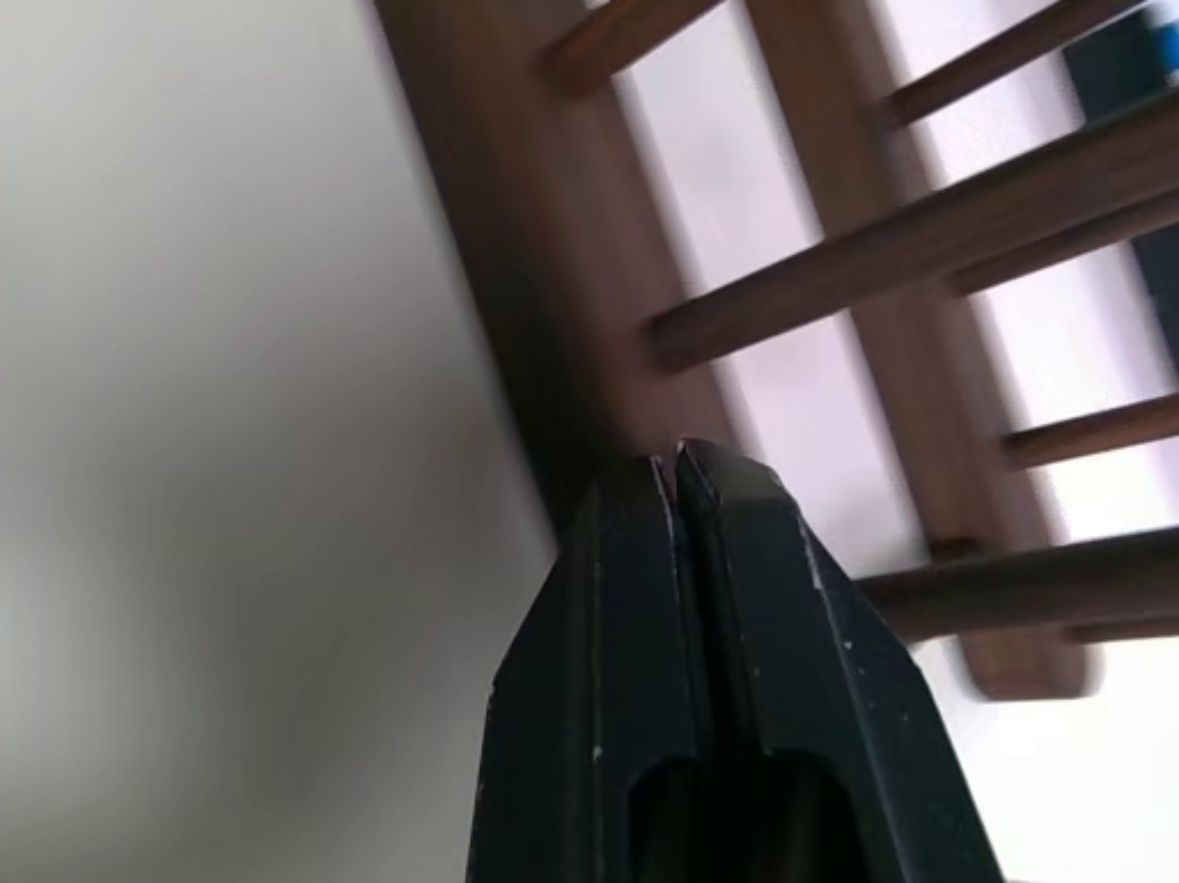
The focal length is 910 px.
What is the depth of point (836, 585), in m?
0.07
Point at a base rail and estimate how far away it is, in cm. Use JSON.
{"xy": [478, 152], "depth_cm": 11.3}
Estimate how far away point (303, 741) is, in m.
0.09
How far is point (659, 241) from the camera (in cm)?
11.7
